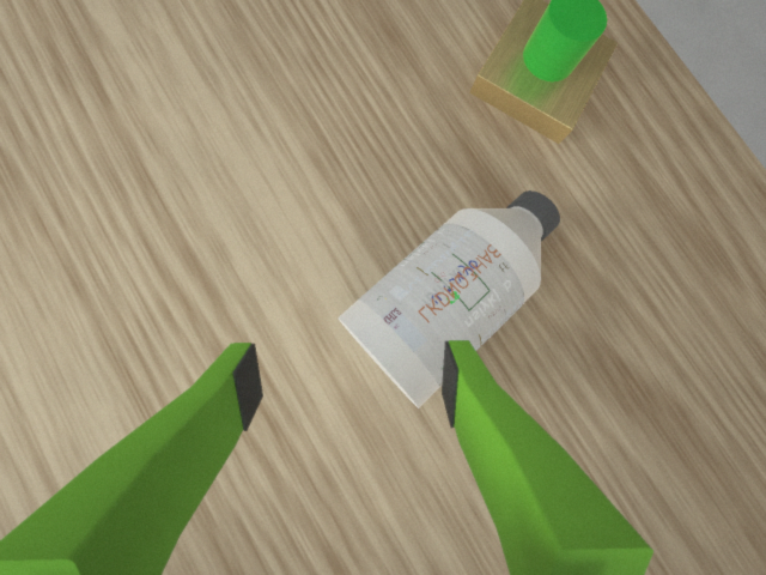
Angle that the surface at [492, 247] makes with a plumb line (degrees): 82°
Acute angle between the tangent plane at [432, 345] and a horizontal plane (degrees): 18°
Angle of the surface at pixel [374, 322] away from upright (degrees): 59°
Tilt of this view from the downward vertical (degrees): 11°
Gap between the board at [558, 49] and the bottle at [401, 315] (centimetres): 7.5 cm
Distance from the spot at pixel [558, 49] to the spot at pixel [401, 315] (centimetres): 20.9 cm
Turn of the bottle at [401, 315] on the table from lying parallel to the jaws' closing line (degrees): 42°
